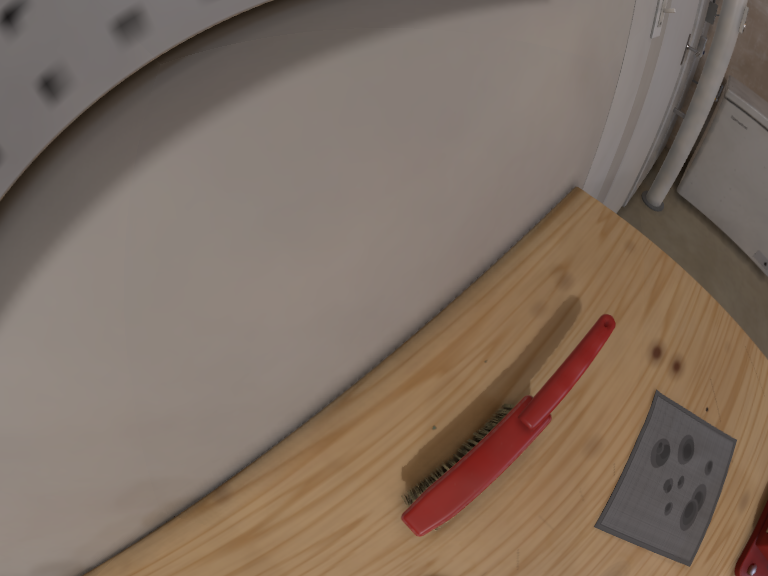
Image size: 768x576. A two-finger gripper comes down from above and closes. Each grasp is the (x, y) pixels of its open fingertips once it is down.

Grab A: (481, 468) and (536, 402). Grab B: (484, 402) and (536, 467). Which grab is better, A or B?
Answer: B

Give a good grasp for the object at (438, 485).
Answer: [[500, 404], [541, 444]]

